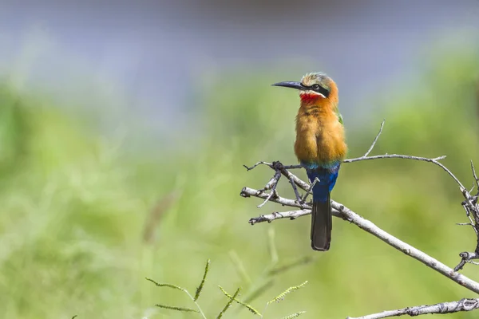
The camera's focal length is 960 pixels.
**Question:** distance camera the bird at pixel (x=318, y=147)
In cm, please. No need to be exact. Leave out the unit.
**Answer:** 110

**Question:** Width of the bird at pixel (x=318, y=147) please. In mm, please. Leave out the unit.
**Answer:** 59

